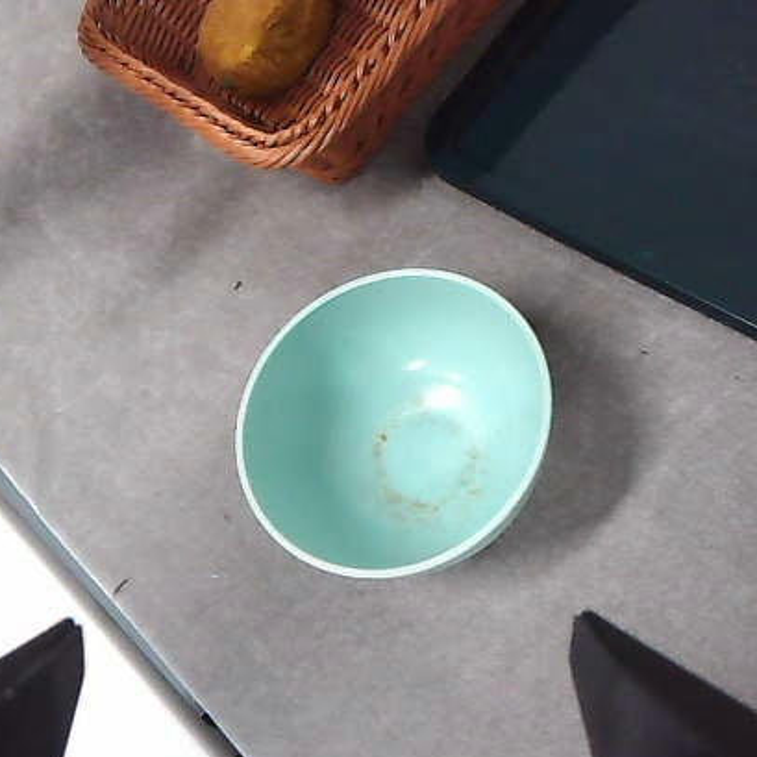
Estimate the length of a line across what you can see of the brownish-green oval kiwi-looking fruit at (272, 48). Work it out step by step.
Real size ≈ 6.4 cm
Opposite edges: (198, 48), (322, 48)
Size in the image = 322 − 198 = 124 px
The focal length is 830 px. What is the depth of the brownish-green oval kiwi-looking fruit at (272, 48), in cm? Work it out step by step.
Distance from the camera = focal length × real size ÷ size in the image = 830 × 6.4 ÷ 124 = 42.8 cm
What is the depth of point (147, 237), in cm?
45.8
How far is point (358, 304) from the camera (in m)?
0.34
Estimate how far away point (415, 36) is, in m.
0.36
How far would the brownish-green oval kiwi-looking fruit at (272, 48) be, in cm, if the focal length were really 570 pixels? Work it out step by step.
Distance from the camera = focal length × real size ÷ size in the image = 570 × 6.4 ÷ 124 = 29.4 cm
